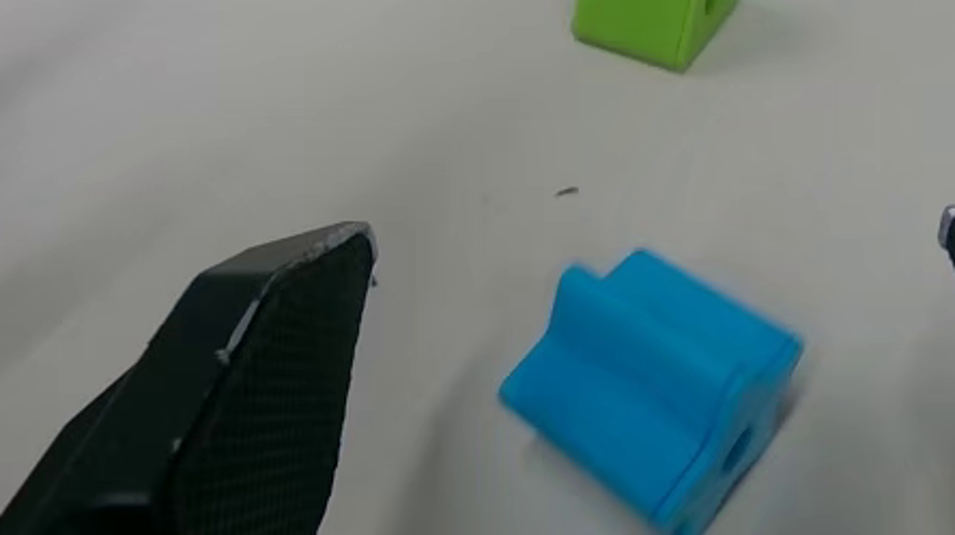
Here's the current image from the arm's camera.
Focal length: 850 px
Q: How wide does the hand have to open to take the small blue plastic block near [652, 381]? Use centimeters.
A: Around 3.4 centimeters.
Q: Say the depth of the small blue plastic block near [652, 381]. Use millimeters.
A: Around 110 millimeters.
